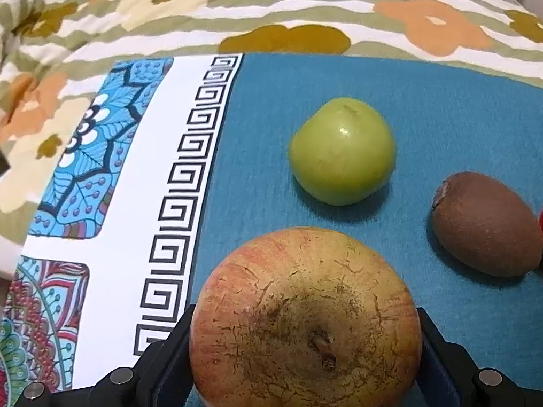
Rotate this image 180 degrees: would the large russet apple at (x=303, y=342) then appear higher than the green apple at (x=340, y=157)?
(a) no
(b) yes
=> b
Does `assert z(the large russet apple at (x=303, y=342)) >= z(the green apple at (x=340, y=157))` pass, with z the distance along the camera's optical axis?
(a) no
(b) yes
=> a
